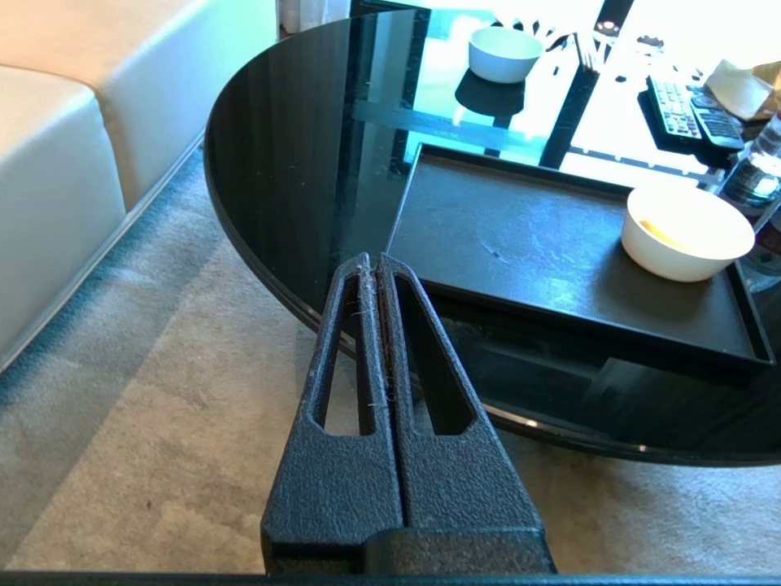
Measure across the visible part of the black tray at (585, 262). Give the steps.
True span ≈ 35.9 cm
Edge pixels: (398, 215), (752, 305)
Span in the image = sqrt((752 - 398)^2 + (305 - 215)^2) = 365 px
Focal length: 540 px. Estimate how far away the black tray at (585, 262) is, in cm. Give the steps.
Distance from the camera = focal length * true span / span in the image = 540 * 35.9 / 365 = 53.1 cm
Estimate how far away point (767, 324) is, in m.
0.516
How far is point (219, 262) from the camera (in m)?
1.149
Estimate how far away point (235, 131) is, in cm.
69.1
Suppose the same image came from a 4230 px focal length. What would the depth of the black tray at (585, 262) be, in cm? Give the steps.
Distance from the camera = focal length * true span / span in the image = 4230 * 35.9 / 365 = 416.0 cm
